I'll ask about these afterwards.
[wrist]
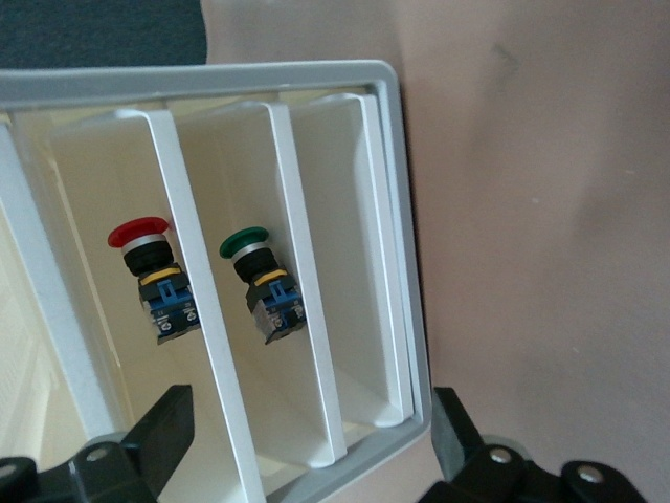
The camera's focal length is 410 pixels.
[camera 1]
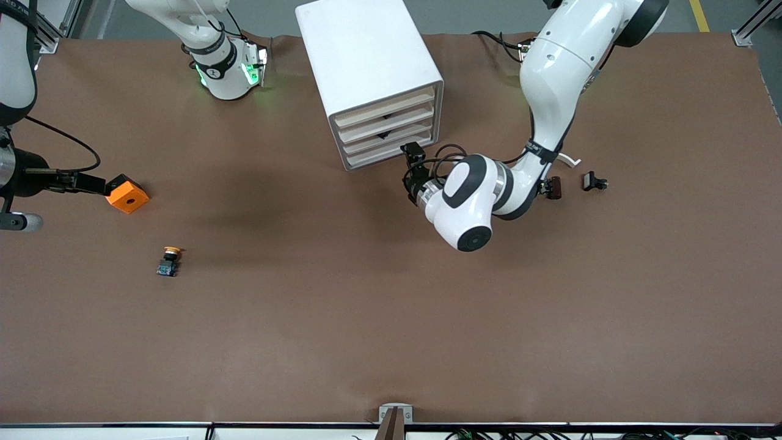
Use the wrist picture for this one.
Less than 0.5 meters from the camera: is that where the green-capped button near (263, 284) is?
yes
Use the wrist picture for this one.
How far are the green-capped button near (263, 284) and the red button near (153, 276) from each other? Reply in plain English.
approx 0.070 meters
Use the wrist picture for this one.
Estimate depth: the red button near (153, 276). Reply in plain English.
Depth: 0.258 meters.
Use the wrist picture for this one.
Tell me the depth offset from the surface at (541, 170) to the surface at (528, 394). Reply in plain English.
Something like 0.040 meters.
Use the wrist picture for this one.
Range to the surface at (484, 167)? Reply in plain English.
Roughly 0.234 meters from the viewpoint.
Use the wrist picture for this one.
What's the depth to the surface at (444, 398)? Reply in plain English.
The surface at (444, 398) sits about 0.138 meters away.
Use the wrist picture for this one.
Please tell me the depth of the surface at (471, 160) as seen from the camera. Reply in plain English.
Somewhere near 0.241 meters.
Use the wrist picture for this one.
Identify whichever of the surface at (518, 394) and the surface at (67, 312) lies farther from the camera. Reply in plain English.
Looks like the surface at (518, 394).
